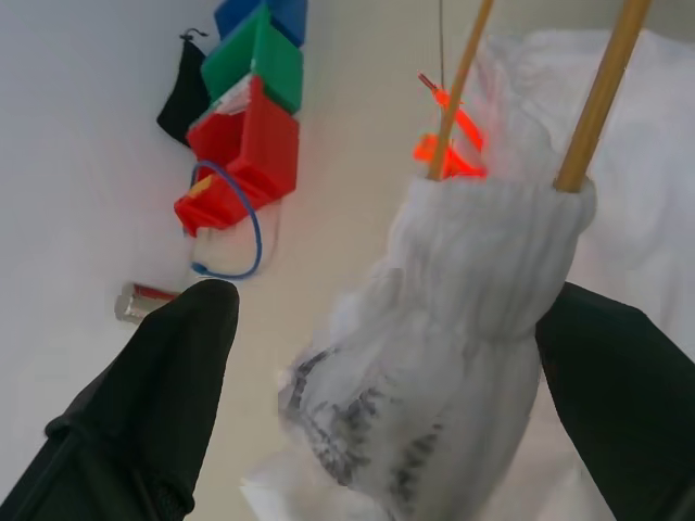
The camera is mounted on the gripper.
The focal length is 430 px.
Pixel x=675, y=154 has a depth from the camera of 21.1 cm.
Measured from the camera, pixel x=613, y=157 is 23.0 cm away.
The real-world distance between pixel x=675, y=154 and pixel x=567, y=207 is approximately 19.5 cm.
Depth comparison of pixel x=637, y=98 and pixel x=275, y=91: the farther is pixel x=275, y=91.
